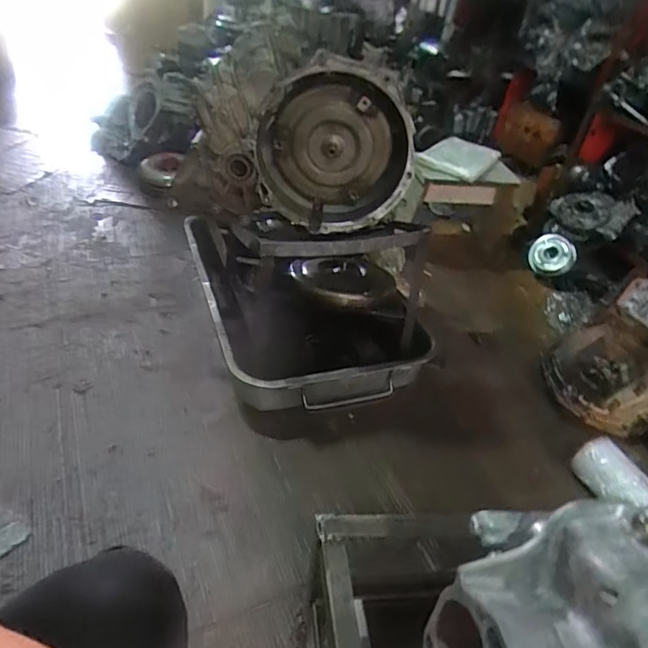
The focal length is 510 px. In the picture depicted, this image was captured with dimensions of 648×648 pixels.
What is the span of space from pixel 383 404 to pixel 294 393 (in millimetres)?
223

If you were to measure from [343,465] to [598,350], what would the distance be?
753 mm

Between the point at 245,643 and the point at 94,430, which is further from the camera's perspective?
the point at 94,430

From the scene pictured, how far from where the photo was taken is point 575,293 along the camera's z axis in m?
1.71

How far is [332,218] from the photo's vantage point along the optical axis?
117.1cm

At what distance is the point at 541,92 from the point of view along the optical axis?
95.34 inches

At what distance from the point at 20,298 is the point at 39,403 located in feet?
1.73

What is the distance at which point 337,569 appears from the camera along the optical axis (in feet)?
1.89

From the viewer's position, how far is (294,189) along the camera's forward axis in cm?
128.9

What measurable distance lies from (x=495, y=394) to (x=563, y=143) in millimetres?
1898

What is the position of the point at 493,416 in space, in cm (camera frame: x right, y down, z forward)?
(38.7, 21.2, 115.8)

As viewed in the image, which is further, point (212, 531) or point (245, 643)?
point (212, 531)

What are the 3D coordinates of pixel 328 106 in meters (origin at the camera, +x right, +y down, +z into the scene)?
(0.009, -0.481, 1.121)

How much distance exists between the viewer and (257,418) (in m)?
1.13

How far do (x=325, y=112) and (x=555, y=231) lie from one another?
1.17 meters

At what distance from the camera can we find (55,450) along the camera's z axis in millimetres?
1078

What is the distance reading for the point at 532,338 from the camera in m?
1.65

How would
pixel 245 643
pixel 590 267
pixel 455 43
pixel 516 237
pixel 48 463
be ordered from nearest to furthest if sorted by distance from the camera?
pixel 245 643 < pixel 48 463 < pixel 590 267 < pixel 516 237 < pixel 455 43

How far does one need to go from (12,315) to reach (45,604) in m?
1.35

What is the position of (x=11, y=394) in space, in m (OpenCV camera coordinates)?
(-0.744, 0.168, 1.210)

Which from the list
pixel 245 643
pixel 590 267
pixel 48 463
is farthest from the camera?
pixel 590 267

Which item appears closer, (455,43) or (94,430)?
(94,430)

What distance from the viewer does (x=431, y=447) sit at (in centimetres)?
112.7
